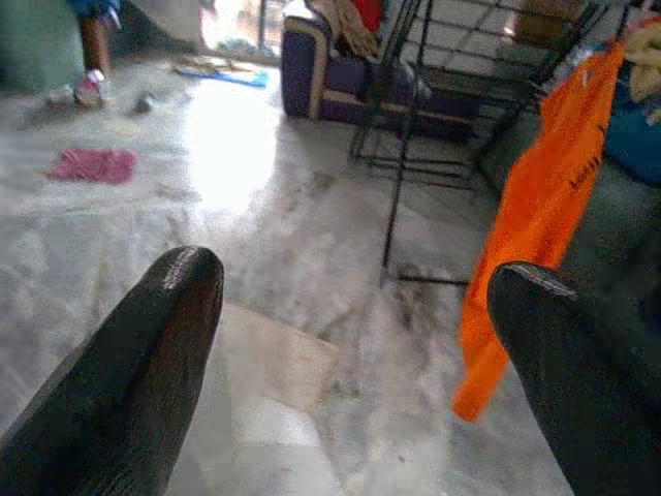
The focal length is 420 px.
The spot at <11, 225> — depth, in cm? Just the number. 115.0
Tell me how far into the scene the spot at <186, 217> sits, measured from the camera. (Unit: cm) Just the number. 131.6
Please compare the spot at <425, 481> and the spot at <235, 203> and say which is nearer to the camera. spot at <425, 481>
Let me know the depth of the spot at <65, 327>. (Unit: cm) Just the number. 93.2
